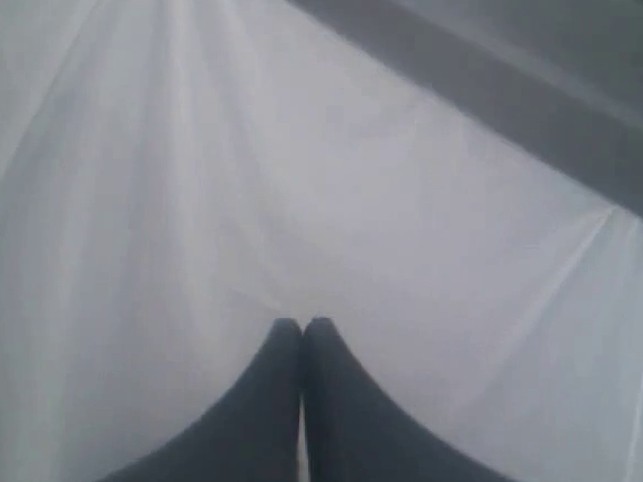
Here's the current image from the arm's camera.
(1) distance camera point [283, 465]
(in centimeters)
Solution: around 6.4 cm
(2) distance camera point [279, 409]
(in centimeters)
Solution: around 8.0 cm
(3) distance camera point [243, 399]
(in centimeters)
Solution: around 8.1 cm
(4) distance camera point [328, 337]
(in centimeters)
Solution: around 10.5 cm
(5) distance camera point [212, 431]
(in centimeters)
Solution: around 7.1 cm
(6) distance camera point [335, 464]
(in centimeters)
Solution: around 6.5 cm
